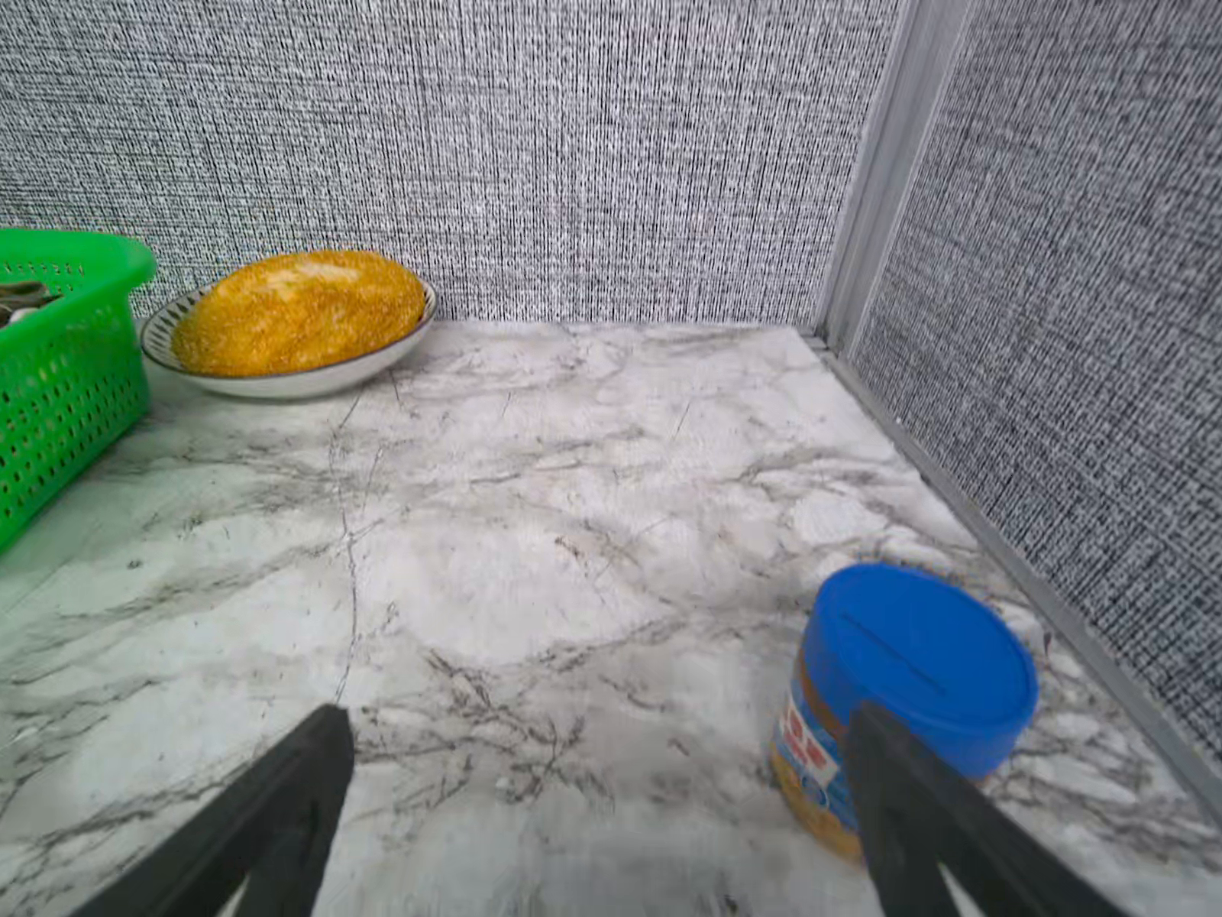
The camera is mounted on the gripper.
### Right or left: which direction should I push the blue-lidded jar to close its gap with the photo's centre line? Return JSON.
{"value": "left"}

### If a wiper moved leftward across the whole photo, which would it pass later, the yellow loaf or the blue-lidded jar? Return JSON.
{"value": "the yellow loaf"}

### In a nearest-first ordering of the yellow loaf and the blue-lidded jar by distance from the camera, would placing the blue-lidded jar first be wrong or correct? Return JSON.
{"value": "correct"}

